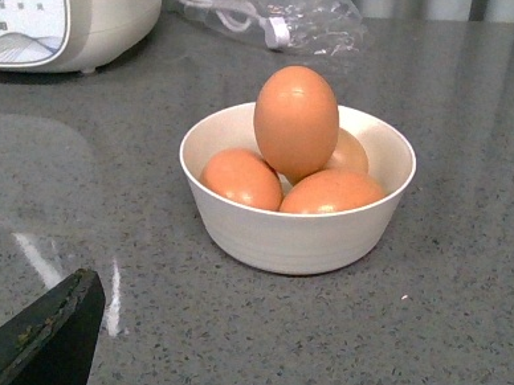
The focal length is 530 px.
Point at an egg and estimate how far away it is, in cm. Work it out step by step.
Location: (235, 173)
Edges: (209, 160), (282, 196)
Span in pixels = sqrt((282 - 209)**2 + (196 - 160)**2) = 81 px
Physical span ~ 4.2 cm
Distance from the camera = focal length * physical span / span in pixels = 530 * 4.2 / 81 = 27.5 cm
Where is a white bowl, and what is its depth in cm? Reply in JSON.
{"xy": [273, 241], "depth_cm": 23.2}
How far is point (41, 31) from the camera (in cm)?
41.3
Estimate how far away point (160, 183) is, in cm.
32.5
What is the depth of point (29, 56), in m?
0.424
